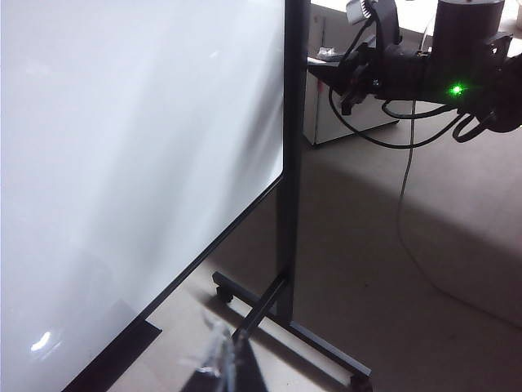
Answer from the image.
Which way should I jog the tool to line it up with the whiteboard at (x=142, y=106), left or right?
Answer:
left
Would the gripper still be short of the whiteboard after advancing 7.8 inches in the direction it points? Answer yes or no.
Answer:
Yes.
